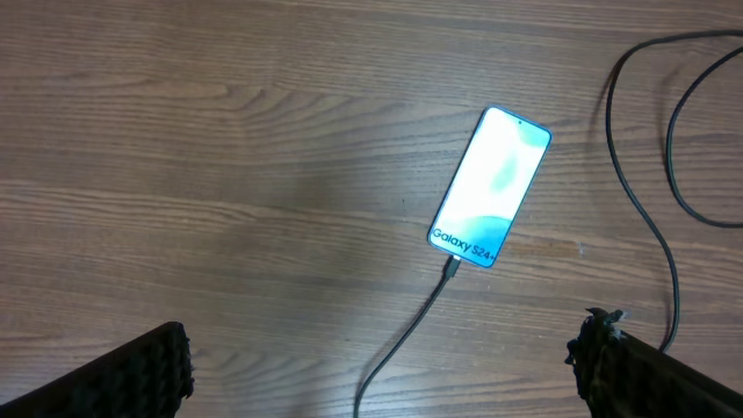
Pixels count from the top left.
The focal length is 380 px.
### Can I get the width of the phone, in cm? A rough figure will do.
7 cm

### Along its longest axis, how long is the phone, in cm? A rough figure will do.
16 cm

